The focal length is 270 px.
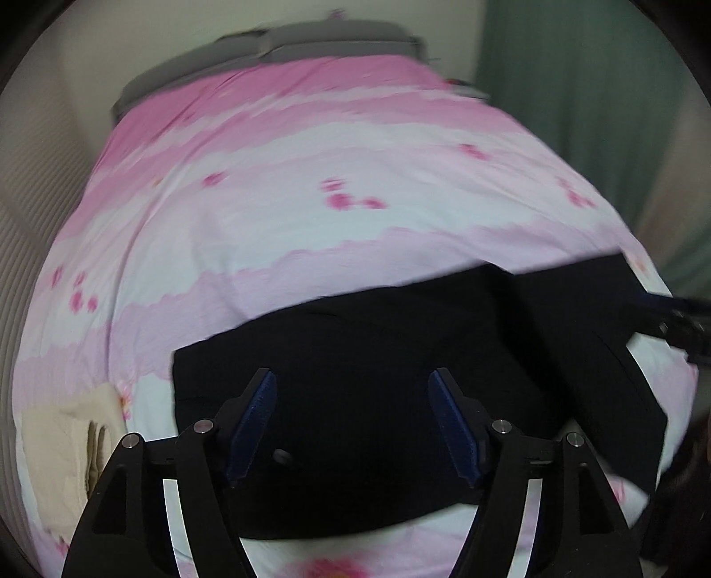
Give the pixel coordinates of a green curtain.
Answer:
(577, 89)

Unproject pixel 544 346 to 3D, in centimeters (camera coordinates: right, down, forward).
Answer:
(25.6, 5.8, 29.2)

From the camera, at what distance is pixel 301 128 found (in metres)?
0.55

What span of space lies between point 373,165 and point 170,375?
461 mm

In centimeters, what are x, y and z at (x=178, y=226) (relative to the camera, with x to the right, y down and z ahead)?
(-29.4, -12.8, 38.4)

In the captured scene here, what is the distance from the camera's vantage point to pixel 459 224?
1.281ft

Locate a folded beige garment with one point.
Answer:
(66,444)

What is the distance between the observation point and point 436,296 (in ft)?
1.06

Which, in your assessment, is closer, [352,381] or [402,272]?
[352,381]

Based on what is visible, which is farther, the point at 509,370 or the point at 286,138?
the point at 286,138

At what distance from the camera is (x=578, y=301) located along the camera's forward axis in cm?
32.8

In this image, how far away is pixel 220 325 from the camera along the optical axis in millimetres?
315

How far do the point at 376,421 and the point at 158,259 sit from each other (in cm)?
40.1

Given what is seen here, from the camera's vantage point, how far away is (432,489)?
20.8 cm

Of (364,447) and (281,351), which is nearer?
(364,447)

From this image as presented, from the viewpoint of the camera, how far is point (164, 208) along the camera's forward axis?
1.361 ft

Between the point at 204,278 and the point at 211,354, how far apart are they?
118mm

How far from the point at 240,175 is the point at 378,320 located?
1.257ft

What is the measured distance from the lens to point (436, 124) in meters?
0.57
